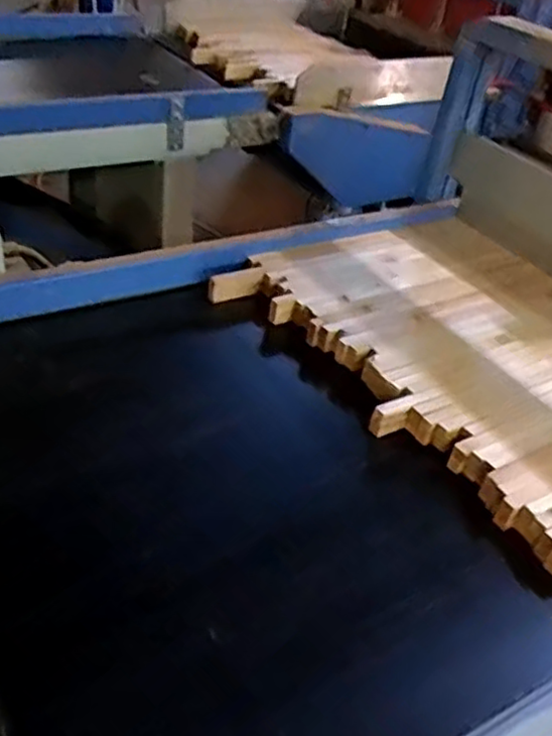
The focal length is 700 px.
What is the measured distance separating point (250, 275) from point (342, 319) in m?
0.181

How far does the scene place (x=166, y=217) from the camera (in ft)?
6.323

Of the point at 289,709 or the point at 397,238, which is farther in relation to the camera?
the point at 397,238

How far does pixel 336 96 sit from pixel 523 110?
705 millimetres

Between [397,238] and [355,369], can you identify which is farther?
[397,238]

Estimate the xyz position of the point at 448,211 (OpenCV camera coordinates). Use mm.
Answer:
(341, -307, 1430)

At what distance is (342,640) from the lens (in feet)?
2.227

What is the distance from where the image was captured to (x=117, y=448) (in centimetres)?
80.6

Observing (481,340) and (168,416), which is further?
(481,340)

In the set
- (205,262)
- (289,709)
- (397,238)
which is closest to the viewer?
(289,709)

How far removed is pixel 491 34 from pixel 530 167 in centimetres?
24.2

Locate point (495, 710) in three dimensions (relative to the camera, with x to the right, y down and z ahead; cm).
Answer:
(20.4, 31.9, 63.9)

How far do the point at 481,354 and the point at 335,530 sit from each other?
0.417 m

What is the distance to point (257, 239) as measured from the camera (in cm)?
121.6

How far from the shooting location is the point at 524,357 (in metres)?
1.064

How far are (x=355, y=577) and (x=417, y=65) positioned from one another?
1.843 metres

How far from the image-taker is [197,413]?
33.79 inches

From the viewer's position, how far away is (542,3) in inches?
92.81

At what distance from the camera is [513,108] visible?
2359 millimetres

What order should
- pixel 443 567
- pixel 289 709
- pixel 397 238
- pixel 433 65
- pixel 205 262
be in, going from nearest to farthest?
pixel 289 709 → pixel 443 567 → pixel 205 262 → pixel 397 238 → pixel 433 65

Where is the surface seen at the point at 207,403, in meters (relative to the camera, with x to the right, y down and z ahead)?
(-0.088, 0.047, 0.884)

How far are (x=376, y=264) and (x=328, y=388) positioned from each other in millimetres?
323

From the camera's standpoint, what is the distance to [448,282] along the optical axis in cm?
122.0
